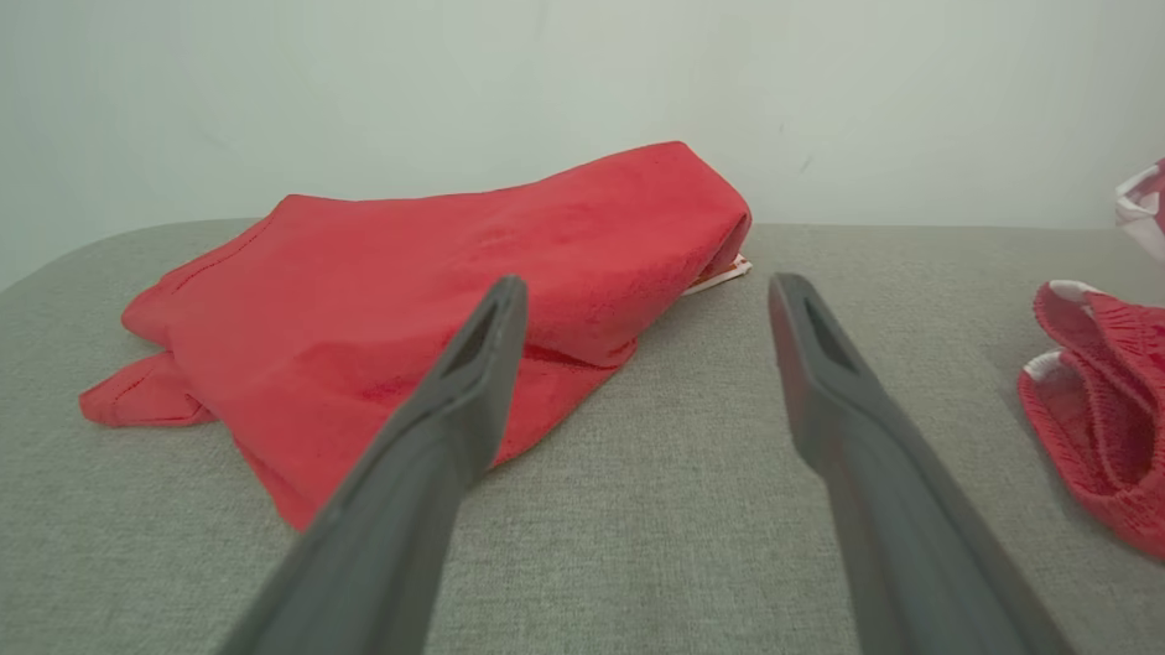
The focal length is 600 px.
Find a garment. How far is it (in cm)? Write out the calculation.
Position in the image: (362, 310)
Endpoints: (108, 424), (748, 212)
Span in the image = sqrt((748 - 108)**2 + (424 - 212)**2) = 674 px
Real span ~ 30.3 cm
Distance from the camera = focal length * real span / span in the image = 600 * 30.3 / 674 = 27.0 cm
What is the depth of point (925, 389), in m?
0.29
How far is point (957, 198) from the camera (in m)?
0.67
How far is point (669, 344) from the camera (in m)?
0.32
